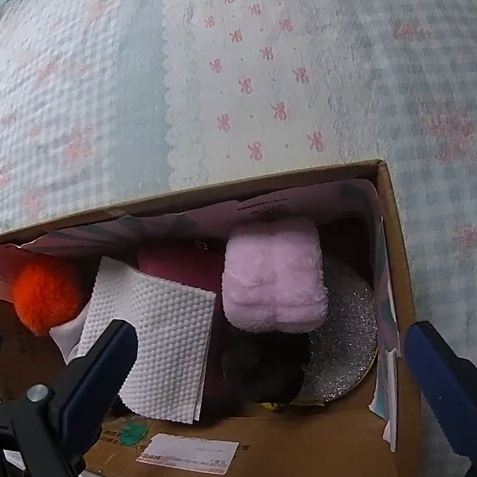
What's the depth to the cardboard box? Approx. 146mm
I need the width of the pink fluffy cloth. Approx. 49mm
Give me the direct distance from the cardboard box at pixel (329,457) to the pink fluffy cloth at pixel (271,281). Approx. 110mm
